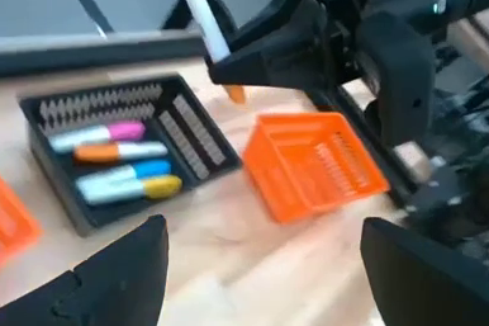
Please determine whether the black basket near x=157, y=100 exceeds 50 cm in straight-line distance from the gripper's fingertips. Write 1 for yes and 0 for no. 0
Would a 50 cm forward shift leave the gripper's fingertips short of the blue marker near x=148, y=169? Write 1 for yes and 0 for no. 0
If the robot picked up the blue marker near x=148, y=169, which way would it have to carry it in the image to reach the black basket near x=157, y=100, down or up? Up.
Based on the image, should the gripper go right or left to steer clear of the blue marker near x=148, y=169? Right.
